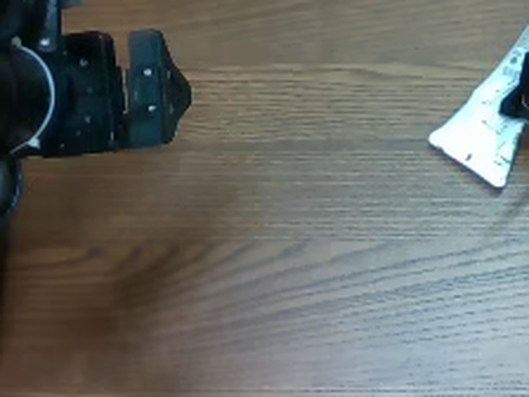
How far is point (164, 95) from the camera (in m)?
0.612
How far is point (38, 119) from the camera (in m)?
0.569
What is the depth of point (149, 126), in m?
0.611
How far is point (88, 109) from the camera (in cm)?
59.7
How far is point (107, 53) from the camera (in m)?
0.596
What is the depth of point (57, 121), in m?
0.588
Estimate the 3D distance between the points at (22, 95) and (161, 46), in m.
0.093
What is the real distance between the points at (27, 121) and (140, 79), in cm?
7.4
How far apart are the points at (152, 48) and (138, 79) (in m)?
0.020
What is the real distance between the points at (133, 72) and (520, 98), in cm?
32.0
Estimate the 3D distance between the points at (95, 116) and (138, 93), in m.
0.029
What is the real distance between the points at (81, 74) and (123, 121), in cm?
3.5
